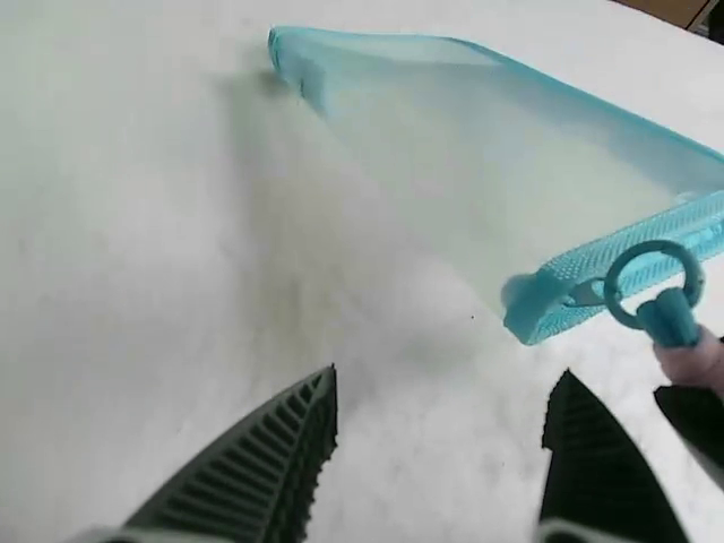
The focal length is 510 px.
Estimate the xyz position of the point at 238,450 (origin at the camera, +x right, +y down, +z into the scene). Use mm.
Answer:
(-23, 33, 95)

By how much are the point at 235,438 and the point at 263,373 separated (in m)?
0.125

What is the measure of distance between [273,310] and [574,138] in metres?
0.193

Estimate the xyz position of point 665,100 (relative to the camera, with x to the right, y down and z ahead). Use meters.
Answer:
(0.179, -0.103, 0.302)

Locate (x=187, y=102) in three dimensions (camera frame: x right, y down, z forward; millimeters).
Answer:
(-93, -92, 274)

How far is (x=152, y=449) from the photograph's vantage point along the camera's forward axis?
0.675ft

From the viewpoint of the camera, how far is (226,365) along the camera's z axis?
0.221 m

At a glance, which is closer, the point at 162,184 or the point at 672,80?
the point at 162,184

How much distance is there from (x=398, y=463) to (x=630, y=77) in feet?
0.858

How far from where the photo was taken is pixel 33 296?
225 millimetres

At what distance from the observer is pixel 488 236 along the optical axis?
0.841 ft

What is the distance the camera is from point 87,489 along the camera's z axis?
199 millimetres

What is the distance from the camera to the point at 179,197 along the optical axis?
0.250 metres

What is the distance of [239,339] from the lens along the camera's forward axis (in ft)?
0.740

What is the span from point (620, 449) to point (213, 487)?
0.232ft

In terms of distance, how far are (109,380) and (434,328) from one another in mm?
142

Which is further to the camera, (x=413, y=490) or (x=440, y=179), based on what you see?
(x=440, y=179)

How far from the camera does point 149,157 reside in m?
0.258

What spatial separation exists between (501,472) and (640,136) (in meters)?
0.206

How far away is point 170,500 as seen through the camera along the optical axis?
82 millimetres
